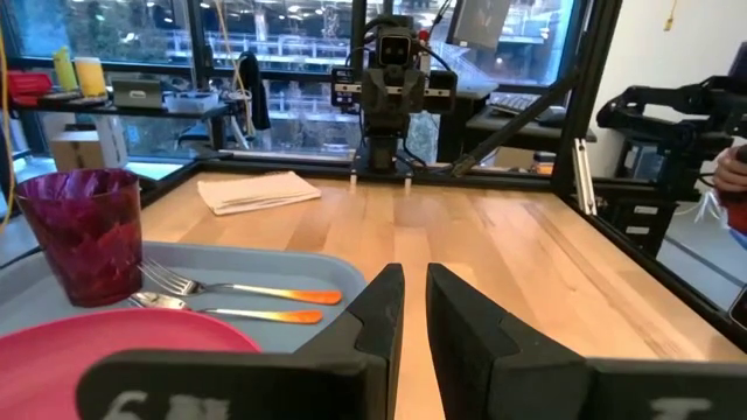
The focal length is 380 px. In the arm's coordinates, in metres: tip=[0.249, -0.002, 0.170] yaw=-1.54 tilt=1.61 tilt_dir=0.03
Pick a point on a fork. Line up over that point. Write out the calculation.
Fork: at (235, 287)
Going straight down, the gripper lands: below the image
Error right in the image ≈ -0.148 m
Error up in the image ≈ 0.255 m
Image right, in the arm's axes = (cos(yaw), sin(yaw)) = (cos(-1.54), sin(-1.54)) = (0.031, -1.000)
Image up, in the arm's axes = (-sin(yaw), cos(yaw)) = (1.000, 0.031)
Move = error right × image right + error up × image up = -0.148 × (0.031, -1.000) + 0.255 × (1.000, 0.031) = (0.250, 0.156) m
Goal = tip + move = (0.249, -0.002) + (0.250, 0.156) = (0.499, 0.154) m
Distance to move = √(0.250² + 0.156²) = 0.295 m
Lined up already (within 0.02 m)? 0.295 ≥ 0.02, so no
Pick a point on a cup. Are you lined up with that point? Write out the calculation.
Cup: at (85, 235)
Going straight down, the gripper lands: below the image
Error right in the image ≈ -0.261 m
Error up in the image ≈ 0.207 m
Image right, in the arm's axes = (cos(yaw), sin(yaw)) = (cos(-1.54), sin(-1.54)) = (0.031, -1.000)
Image up, in the arm's axes = (-sin(yaw), cos(yaw)) = (1.000, 0.031)
Move = error right × image right + error up × image up = -0.261 × (0.031, -1.000) + 0.207 × (1.000, 0.031) = (0.199, 0.267) m
Goal = tip + move = (0.249, -0.002) + (0.199, 0.267) = (0.448, 0.265) m
Distance to move = √(0.199² + 0.267²) = 0.333 m
Lined up (within 0.02 m)? 0.333 ≥ 0.02, so no
